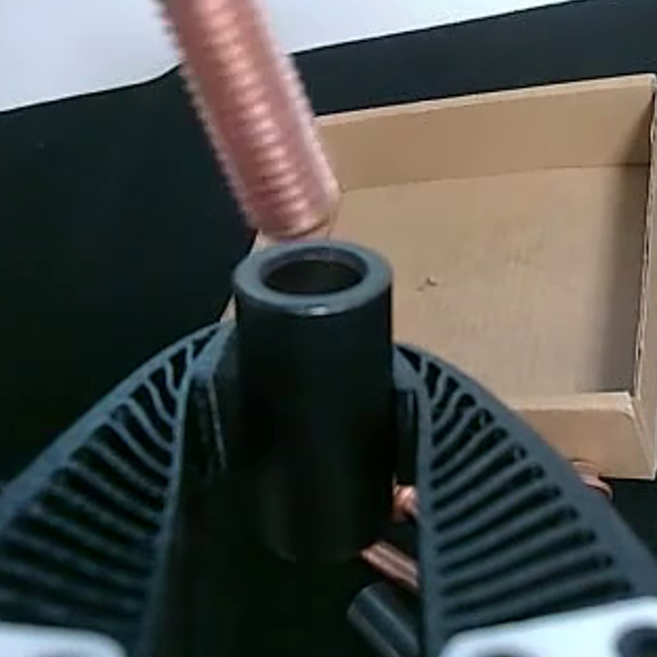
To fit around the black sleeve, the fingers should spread 0.019 m.
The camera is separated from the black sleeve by 0.114 m.
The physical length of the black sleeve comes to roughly 0.042 m.
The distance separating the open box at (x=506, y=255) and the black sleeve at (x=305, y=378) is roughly 0.276 m.
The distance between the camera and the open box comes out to 0.381 m.
